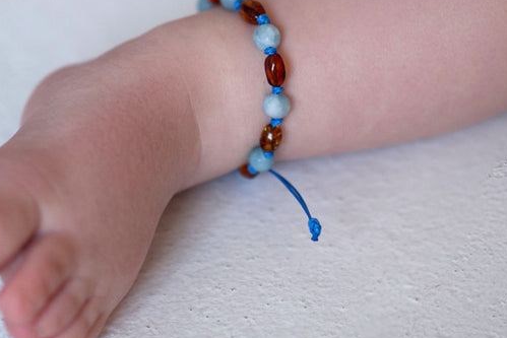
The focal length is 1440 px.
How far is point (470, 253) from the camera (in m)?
0.33
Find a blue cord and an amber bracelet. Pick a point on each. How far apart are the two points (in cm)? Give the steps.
Blue cord: at (303, 203), depth ≈ 33.4 cm
Amber bracelet: at (274, 80), depth ≈ 33.3 cm
Offset across the image ≈ 2.9 cm
Depth offset = 33.4 - 33.3 = 0.1 cm
Straight-line distance = sqrt(offset across the image^2 + depth offset^2) = sqrt(2.9^2 + 0.1^2) = 2.9 cm
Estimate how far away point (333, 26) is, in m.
0.34
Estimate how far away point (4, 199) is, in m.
0.30
